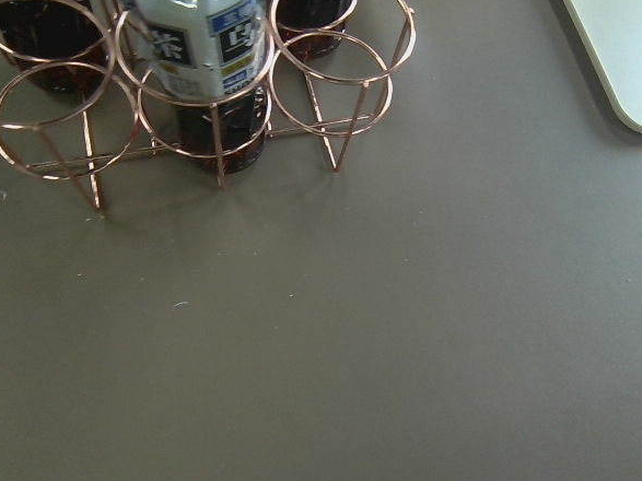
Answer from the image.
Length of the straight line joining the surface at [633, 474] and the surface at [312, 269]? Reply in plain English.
27.1 cm
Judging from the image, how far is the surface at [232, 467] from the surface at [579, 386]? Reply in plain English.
The distance is about 25.4 cm.
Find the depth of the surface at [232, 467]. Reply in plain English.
The depth is 32.2 cm.
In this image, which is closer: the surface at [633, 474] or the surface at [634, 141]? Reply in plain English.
The surface at [633, 474] is in front.
